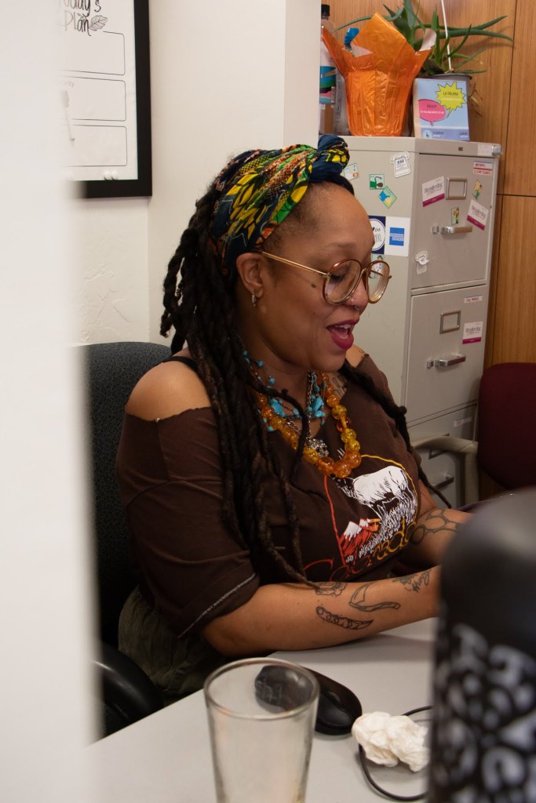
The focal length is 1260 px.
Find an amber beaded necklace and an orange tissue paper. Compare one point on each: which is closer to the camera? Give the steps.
Amber beaded necklace: at (309, 446), depth ≈ 163.0 cm
Orange tissue paper: at (377, 76), depth ≈ 256.2 cm
Compare the depths: 163.0 < 256.2
Closer: amber beaded necklace
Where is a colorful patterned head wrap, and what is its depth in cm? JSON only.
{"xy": [268, 194], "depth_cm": 156.2}
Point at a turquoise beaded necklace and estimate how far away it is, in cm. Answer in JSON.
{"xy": [275, 402], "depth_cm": 162.8}
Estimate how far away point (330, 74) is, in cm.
271.1
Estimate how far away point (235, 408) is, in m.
1.555
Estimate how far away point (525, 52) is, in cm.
279.0
